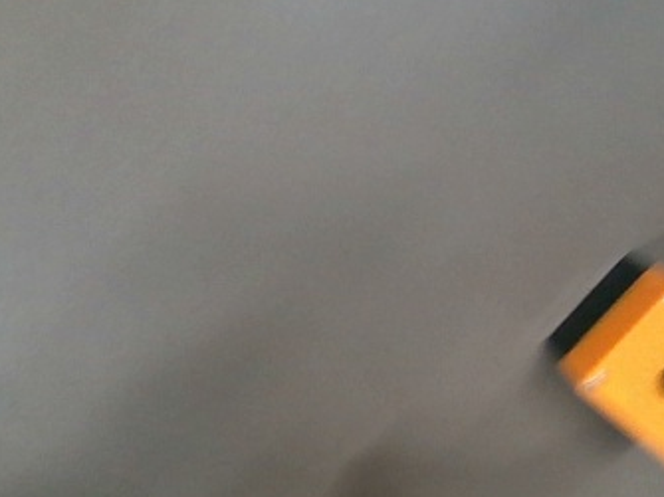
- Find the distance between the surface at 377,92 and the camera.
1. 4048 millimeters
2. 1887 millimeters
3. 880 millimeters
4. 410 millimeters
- 4. 410 millimeters
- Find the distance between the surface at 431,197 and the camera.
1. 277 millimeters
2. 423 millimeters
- 2. 423 millimeters
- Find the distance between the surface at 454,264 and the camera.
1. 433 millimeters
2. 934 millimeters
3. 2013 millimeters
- 1. 433 millimeters
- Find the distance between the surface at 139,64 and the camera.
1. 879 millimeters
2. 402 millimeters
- 2. 402 millimeters
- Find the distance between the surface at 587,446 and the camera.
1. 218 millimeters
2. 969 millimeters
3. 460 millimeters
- 3. 460 millimeters
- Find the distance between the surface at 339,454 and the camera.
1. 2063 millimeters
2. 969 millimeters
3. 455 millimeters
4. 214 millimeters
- 3. 455 millimeters
